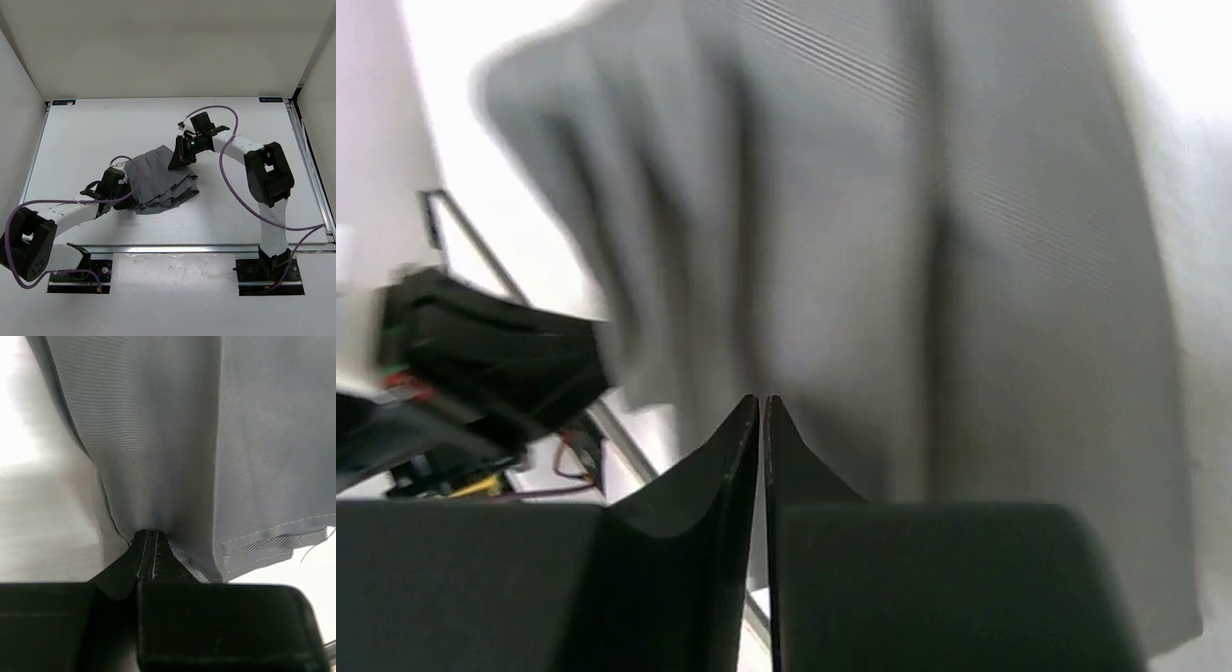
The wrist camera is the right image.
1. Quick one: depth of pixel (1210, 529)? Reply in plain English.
Relative to the camera, pixel (1210, 529) sits at a depth of 13.0 centimetres.
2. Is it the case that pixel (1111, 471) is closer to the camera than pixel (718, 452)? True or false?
False.
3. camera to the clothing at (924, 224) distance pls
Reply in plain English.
The depth at the clothing at (924, 224) is 13.6 centimetres.
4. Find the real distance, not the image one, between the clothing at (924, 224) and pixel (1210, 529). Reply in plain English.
The distance of the clothing at (924, 224) from pixel (1210, 529) is about 10.1 centimetres.
